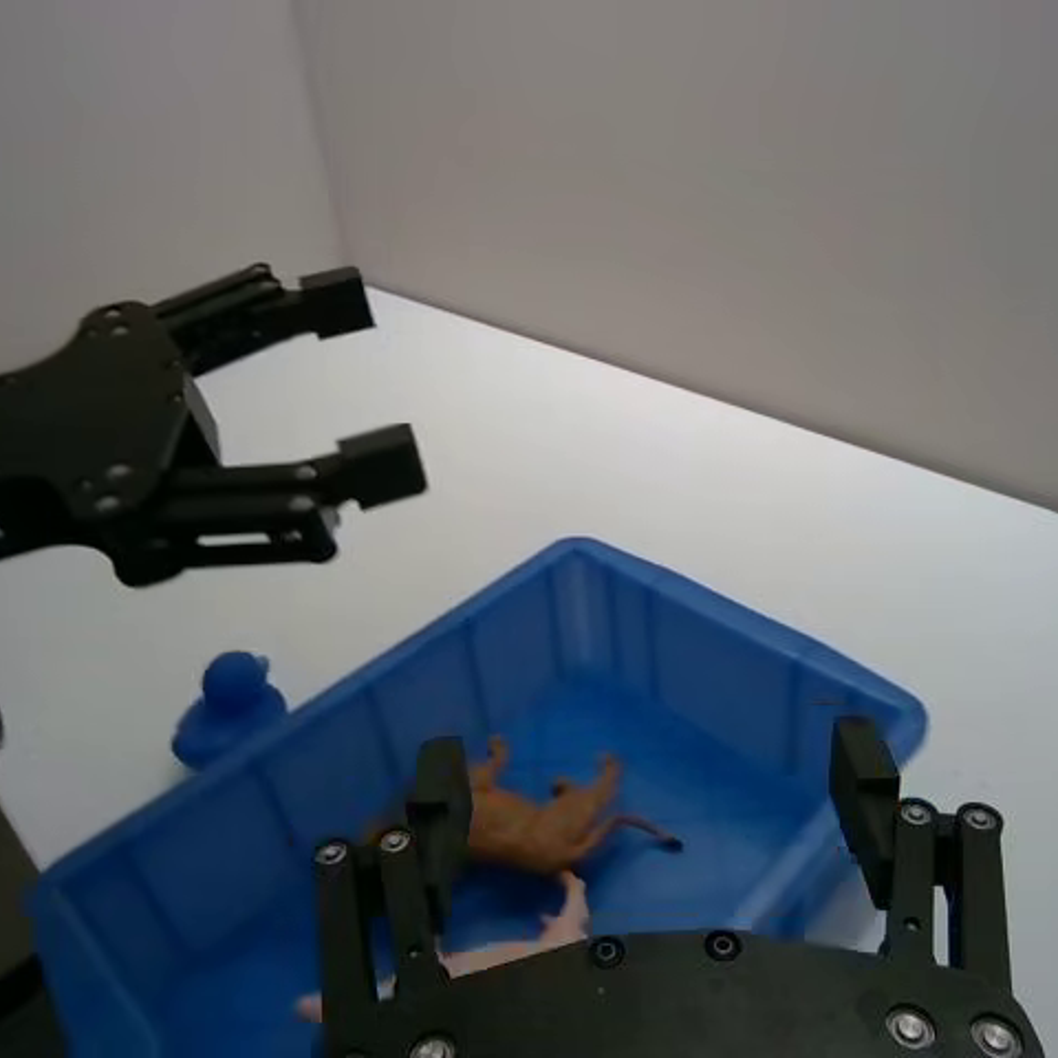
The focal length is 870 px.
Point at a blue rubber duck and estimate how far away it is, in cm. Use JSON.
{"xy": [239, 704], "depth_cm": 37.6}
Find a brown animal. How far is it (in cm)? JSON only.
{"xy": [527, 836], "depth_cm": 31.8}
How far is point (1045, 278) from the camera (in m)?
0.465
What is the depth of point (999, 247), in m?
0.475
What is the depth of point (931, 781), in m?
0.363
